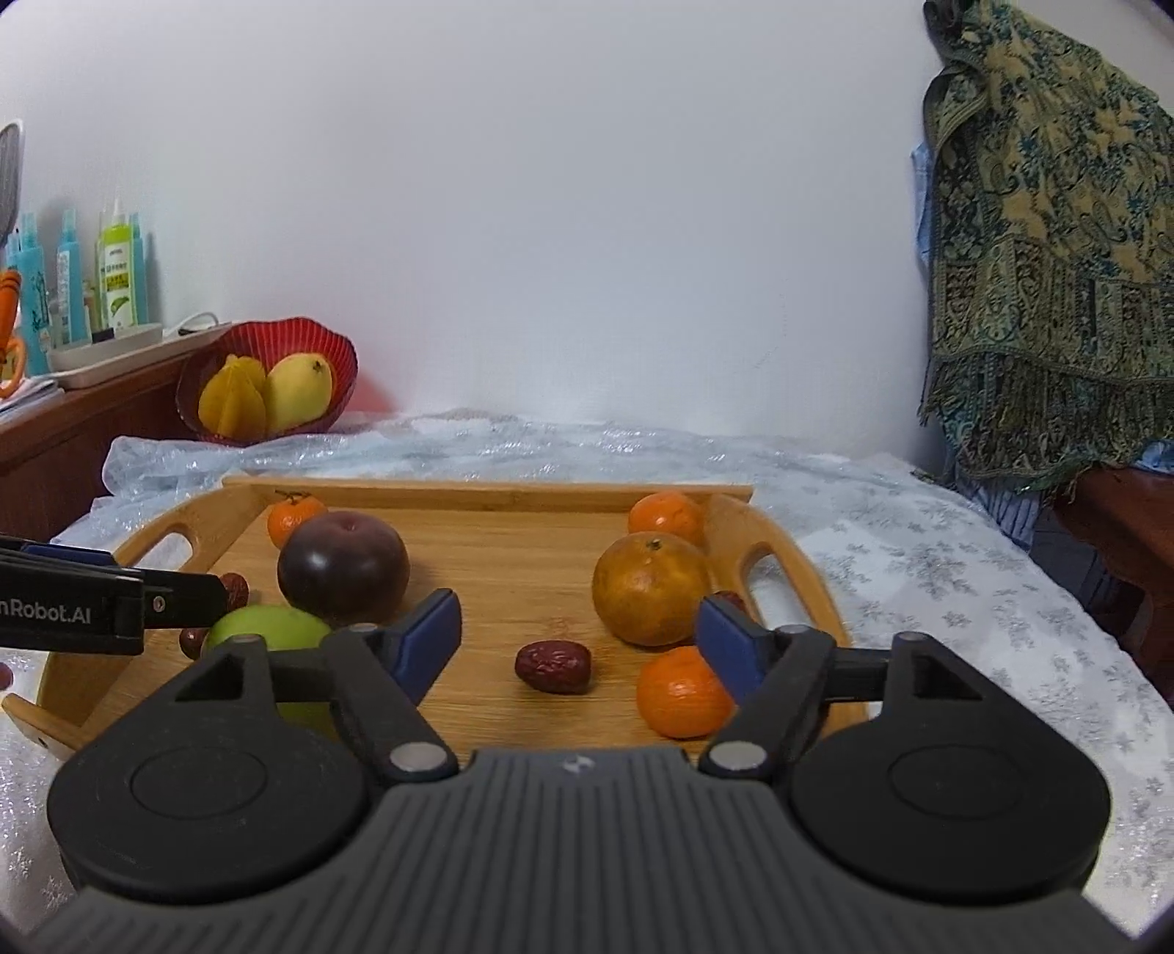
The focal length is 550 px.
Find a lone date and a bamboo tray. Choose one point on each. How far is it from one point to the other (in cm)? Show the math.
Lone date: pixel (552, 666), depth: about 20.3 cm
Bamboo tray: pixel (485, 494), depth: about 34.9 cm
Difference in the image plane: about 7.9 cm
Depth difference = 34.9 - 20.3 = 14.6 cm
Total distance = sqrt(difference in the image plane^2 + depth difference^2) = sqrt(7.9^2 + 14.6^2) = 16.6 cm
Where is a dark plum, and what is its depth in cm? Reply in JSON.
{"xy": [343, 567], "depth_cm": 22.1}
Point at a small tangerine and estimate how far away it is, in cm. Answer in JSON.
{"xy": [683, 694], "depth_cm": 17.8}
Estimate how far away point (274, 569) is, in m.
0.277
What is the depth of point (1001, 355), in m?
0.445
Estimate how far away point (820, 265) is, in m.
0.580
